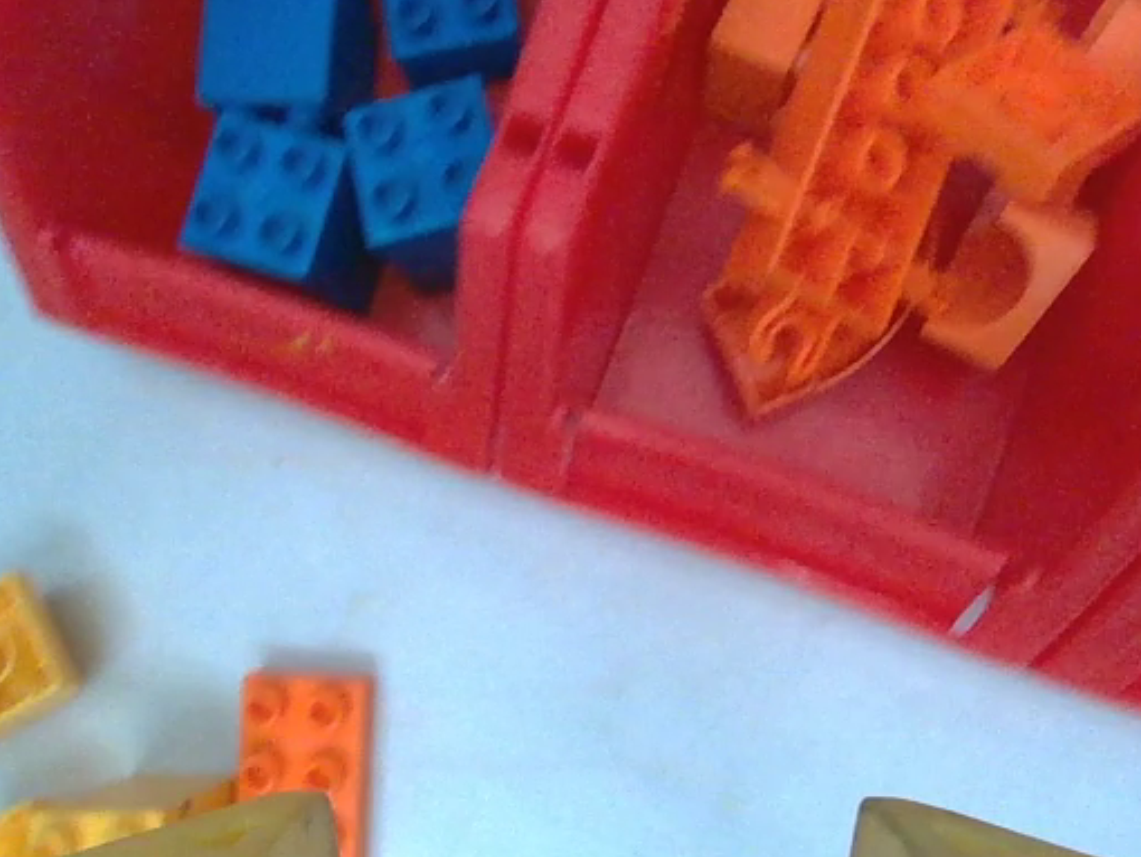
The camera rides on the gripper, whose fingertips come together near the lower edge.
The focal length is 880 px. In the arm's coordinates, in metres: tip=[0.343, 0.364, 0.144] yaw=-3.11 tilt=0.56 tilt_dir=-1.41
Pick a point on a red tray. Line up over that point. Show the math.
Red tray: pixel (768, 491)
Where the gripper would land: (635, 705)
Error right in the picture ≈ 0.029 m
Error up in the picture ≈ 0.048 m
Picture right, in the arm's axes = (cos(yaw), sin(yaw)) = (cos(-3.11), sin(-3.11)) = (-1.000, -0.032)
Picture up, in the arm's axes = (-sin(yaw), cos(yaw)) = (0.032, -1.000)
Move = error right × picture right + error up × picture up = 0.029 × (-1.000, -0.032) + 0.048 × (0.032, -1.000) = (-0.027, -0.049) m
New position = tip + move = (0.343, 0.364) + (-0.027, -0.049) = (0.316, 0.315) m
Distance to move = √((-0.027)² + (-0.049)²) = 0.056 m
Already lined up (within 0.02 m)? 0.056 ≥ 0.02, so no
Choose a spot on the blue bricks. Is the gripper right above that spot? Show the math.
Blue bricks: pixel (321, 177)
Where the gripper would land: (635, 705)
Error right in the picture ≈ -0.068 m
Error up in the picture ≈ 0.119 m
Picture right, in the arm's axes = (cos(yaw), sin(yaw)) = (cos(-3.11), sin(-3.11)) = (-1.000, -0.032)
Picture up, in the arm's axes = (-sin(yaw), cos(yaw)) = (0.032, -1.000)
Move = error right × picture right + error up × picture up = -0.068 × (-1.000, -0.032) + 0.119 × (0.032, -1.000) = (0.072, -0.117) m
New position = tip + move = (0.343, 0.364) + (0.072, -0.117) = (0.415, 0.247) m
Distance to move = √(0.072² + (-0.117)²) = 0.137 m
Lined up (within 0.02 m)? 0.137 ≥ 0.02, so no
